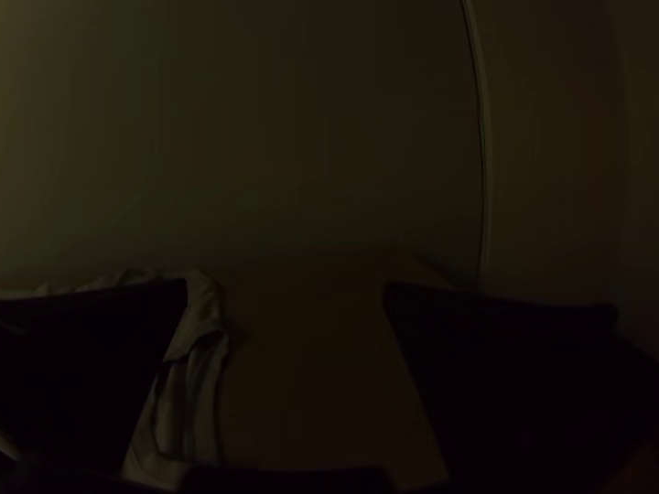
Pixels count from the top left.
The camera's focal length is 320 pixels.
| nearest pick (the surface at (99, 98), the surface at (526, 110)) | surface at (99, 98) |
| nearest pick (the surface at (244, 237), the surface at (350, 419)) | surface at (350, 419) |
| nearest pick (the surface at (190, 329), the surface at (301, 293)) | surface at (190, 329) |
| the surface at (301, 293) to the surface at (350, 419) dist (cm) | 23 |
